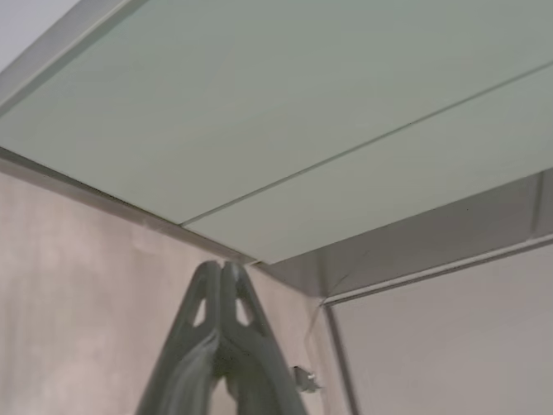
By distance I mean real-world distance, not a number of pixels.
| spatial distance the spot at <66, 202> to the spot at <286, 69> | 0.483m. |
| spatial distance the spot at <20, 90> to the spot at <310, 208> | 0.565m. |
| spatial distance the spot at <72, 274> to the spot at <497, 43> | 0.699m. |
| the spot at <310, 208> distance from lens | 0.850m. |
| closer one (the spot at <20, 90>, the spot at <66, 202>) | The spot at <20, 90>. |
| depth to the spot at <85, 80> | 0.429m. |
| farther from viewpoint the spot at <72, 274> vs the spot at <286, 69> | The spot at <72, 274>. |
